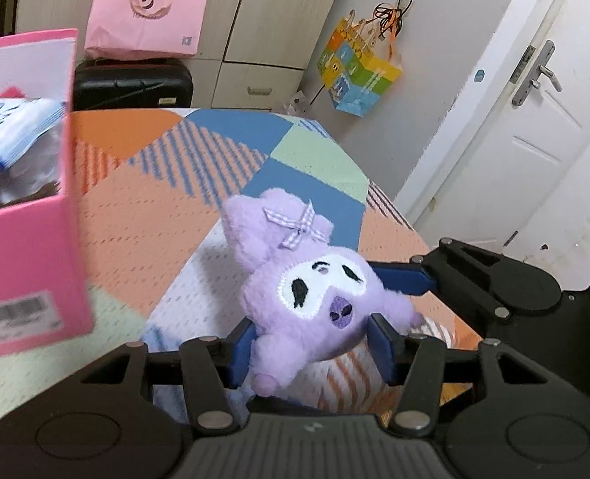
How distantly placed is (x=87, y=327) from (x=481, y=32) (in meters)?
0.881

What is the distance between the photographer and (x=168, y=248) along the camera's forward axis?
243mm

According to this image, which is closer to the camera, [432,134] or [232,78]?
[432,134]

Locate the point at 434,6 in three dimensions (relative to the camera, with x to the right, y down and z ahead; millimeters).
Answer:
(361, -625, 679)

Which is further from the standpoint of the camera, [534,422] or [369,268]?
[369,268]

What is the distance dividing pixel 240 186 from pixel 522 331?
0.270 metres

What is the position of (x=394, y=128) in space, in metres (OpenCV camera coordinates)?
(0.272, -0.309, 0.871)

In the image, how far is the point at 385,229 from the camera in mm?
356

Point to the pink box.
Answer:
[14, 282]

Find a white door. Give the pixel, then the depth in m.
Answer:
(545, 102), 0.736 m

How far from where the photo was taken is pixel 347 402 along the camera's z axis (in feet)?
0.663

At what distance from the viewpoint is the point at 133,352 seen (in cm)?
9.0

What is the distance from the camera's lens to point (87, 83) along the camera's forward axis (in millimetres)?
651

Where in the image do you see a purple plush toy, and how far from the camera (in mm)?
(307, 299), 148 mm

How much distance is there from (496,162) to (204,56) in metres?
0.987

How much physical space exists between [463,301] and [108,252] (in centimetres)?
23.3

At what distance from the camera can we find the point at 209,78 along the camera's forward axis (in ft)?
3.385

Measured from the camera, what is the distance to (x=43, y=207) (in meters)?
0.100

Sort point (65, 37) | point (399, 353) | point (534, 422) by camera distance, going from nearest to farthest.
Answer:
point (534, 422) → point (399, 353) → point (65, 37)

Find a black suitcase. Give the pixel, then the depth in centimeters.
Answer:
(132, 85), 71.1 centimeters

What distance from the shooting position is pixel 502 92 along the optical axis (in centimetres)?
69.3
